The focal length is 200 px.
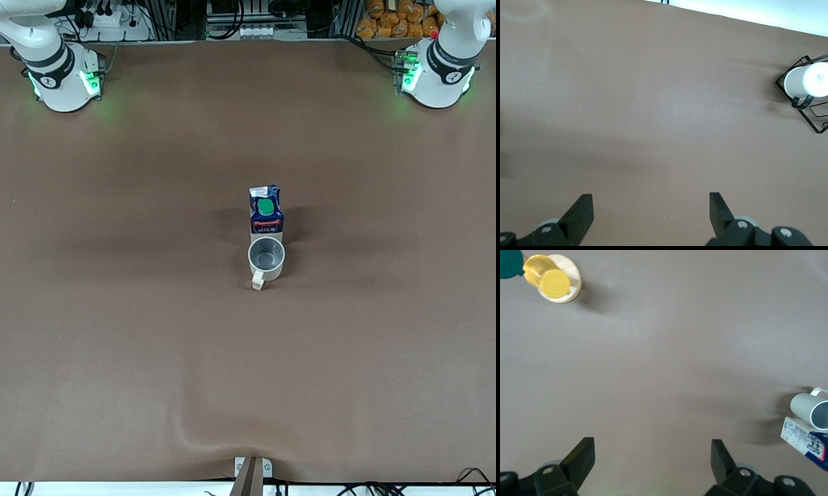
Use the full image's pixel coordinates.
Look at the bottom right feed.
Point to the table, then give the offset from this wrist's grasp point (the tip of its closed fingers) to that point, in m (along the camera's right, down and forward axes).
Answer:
(653,455), offset (-0.032, 0.204, 0.495)

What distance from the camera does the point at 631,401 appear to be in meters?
0.63

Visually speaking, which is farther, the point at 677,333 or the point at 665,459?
the point at 665,459

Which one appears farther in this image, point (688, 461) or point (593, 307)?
point (688, 461)

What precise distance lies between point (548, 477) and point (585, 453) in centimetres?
3.7

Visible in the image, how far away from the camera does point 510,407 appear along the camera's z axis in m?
0.64

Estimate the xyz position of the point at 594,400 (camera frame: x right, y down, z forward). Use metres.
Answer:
(-0.225, 0.080, 0.632)

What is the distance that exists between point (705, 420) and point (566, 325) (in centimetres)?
52.0

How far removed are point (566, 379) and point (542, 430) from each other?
198mm

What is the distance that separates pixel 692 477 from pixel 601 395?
0.41 meters

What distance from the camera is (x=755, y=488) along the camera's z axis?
0.10 metres

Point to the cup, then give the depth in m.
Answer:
[810,407], 0.539 m

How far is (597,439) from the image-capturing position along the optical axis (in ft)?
2.14

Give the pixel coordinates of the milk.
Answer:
[806,437]

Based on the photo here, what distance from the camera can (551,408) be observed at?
639 millimetres

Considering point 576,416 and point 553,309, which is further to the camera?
point 576,416

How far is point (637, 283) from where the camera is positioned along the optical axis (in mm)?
574

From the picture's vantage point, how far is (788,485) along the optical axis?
0.307ft

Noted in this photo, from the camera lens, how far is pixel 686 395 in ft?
2.05

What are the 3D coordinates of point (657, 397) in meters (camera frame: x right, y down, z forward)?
(-0.025, 0.071, 0.627)
